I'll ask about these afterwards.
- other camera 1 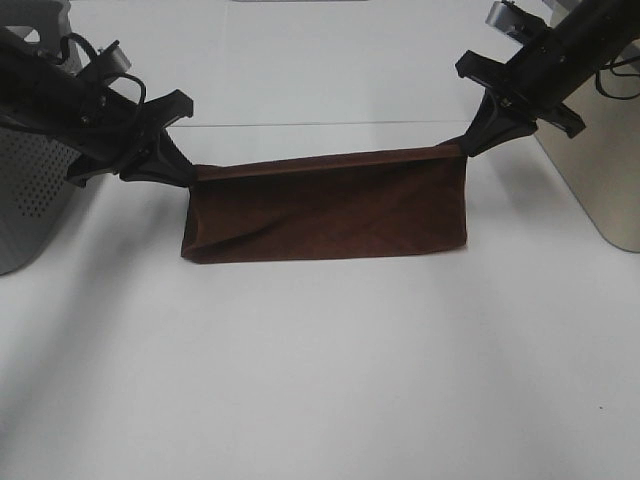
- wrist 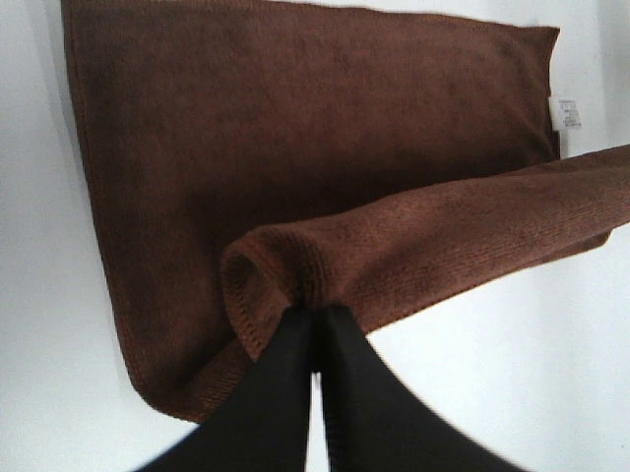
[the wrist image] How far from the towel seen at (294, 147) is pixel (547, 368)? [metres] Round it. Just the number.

0.26

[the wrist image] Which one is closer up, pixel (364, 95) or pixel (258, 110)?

pixel (258, 110)

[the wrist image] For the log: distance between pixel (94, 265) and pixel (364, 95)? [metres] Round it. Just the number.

0.16

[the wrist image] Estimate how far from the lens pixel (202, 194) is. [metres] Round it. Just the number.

0.20

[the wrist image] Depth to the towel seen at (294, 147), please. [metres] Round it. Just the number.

0.23

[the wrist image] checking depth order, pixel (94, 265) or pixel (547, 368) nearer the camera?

pixel (94, 265)

